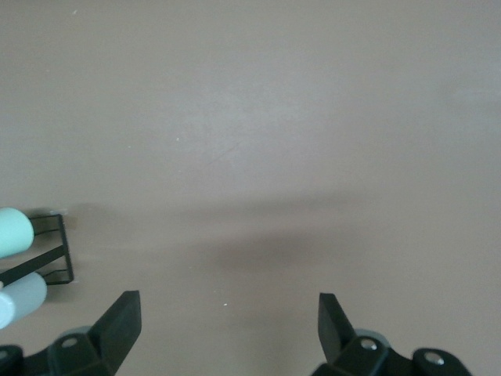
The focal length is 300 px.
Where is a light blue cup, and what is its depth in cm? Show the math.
Position in the image: (16, 227)
Edge pixels: (17, 210), (17, 252)
Size in the image = 252 − 210 = 42 px
Physical size ≈ 6.5 cm
Distance from the camera = focal length × physical size / size in the image = 300 × 6.5 / 42 = 46.4 cm
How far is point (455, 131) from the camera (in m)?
0.556
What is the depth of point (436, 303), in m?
0.596
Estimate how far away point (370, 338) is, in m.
0.110
